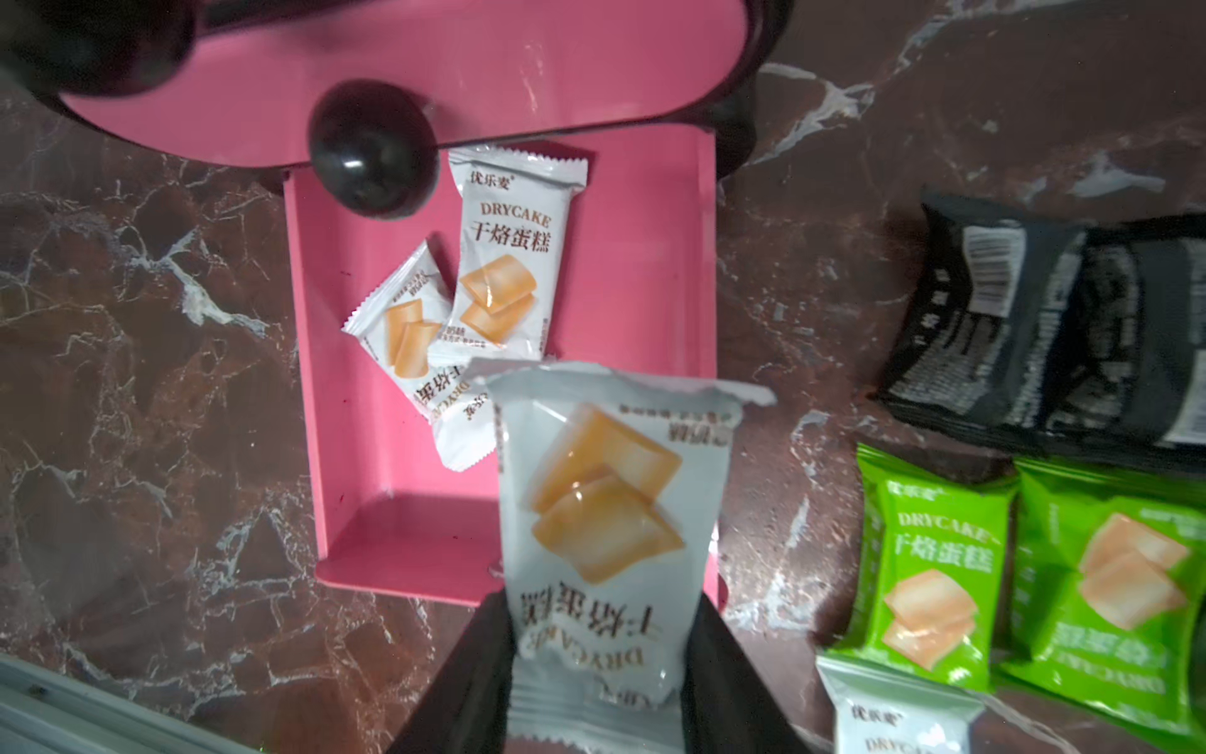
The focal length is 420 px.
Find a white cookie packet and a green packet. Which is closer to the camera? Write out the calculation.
White cookie packet: at (399, 318), depth ≈ 18.6 cm
Green packet: at (936, 524), depth ≈ 15.1 cm
Compare the depths: 15.1 < 18.6
Closer to the camera: green packet
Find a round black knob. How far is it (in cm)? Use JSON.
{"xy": [374, 155], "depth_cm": 10.1}
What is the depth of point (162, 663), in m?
0.275
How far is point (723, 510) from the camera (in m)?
0.184
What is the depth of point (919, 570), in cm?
15.2
